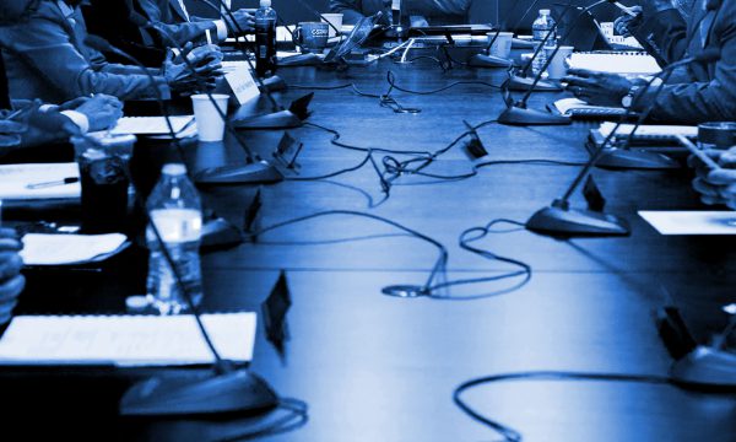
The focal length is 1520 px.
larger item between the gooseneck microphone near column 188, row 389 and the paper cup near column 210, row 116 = the gooseneck microphone
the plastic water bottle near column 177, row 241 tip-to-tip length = 0.21 m
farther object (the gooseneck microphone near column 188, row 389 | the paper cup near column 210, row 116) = the paper cup
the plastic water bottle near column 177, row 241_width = 0.07 m
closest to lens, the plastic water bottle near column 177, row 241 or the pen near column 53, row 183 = the plastic water bottle
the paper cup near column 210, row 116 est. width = 0.06 m
